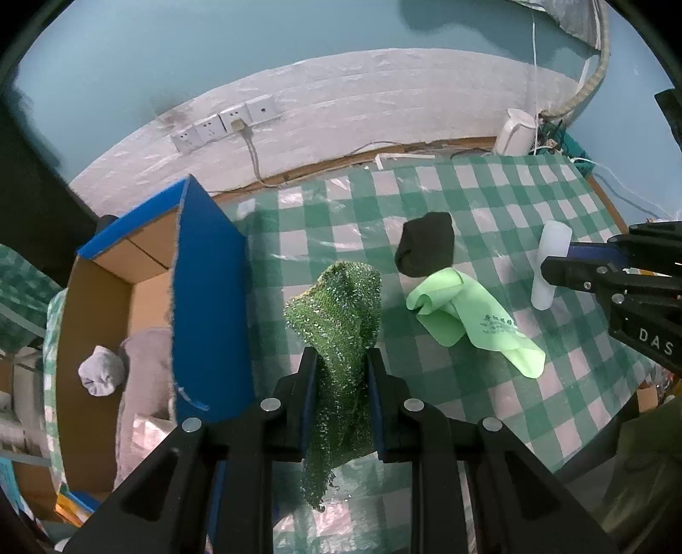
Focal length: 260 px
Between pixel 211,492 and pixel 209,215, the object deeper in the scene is pixel 209,215.
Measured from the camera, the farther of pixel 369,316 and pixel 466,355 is pixel 466,355.
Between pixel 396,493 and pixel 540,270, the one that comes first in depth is pixel 540,270.
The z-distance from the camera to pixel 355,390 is 104 millimetres.
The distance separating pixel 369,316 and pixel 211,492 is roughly 100 millimetres.
